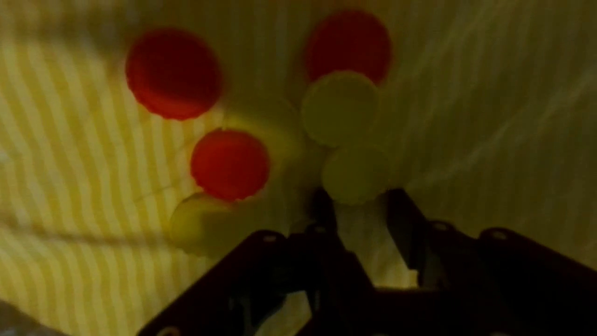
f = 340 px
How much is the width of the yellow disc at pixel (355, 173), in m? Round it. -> Best guess: 0.03 metres.
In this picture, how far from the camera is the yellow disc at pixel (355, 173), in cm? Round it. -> Roughly 14 centimetres from the viewpoint.
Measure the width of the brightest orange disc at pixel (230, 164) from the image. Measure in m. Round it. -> 0.03 metres wide.
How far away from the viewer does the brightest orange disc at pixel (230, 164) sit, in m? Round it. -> Close to 0.13 metres.
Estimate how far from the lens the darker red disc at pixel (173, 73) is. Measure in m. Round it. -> About 0.12 metres.
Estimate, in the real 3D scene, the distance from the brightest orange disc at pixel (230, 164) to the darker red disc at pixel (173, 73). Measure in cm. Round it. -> 4 centimetres or so.
